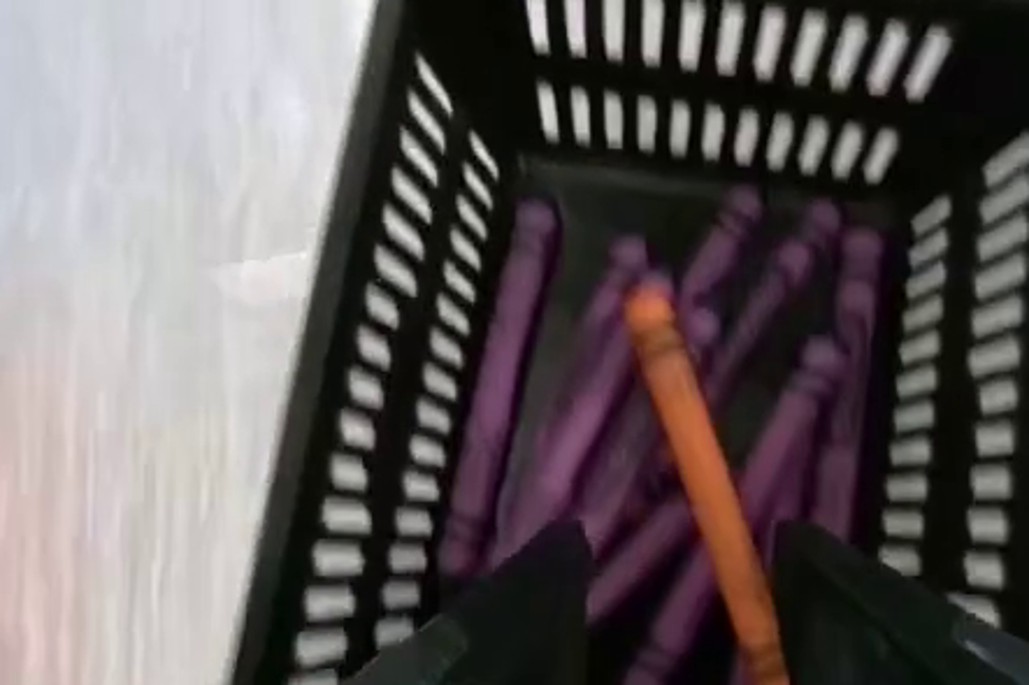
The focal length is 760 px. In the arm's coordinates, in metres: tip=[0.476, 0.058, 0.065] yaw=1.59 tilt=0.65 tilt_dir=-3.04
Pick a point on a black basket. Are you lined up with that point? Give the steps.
Black basket: pixel (335, 502)
Going straight down, the gripper lands at: (676, 581)
Offset right in the picture ≈ -0.054 m
Offset up in the picture ≈ 0.010 m
Picture right, in the arm's axes = (cos(yaw), sin(yaw)) = (cos(1.59), sin(1.59)) = (-0.019, 1.000)
Picture up, in the arm's axes = (-sin(yaw), cos(yaw)) = (-1.000, -0.019)
Move = offset right × picture right + offset up × picture up = -0.054 × (-0.019, 1.000) + 0.010 × (-1.000, -0.019) = (-0.009, -0.054) m
New position = tip + move = (0.476, 0.058) + (-0.009, -0.054) = (0.467, 0.004) m
Length of the move = √((-0.009)² + (-0.054)²) = 0.055 m
Lined up (within 0.02 m)? 0.055 ≥ 0.02, so no
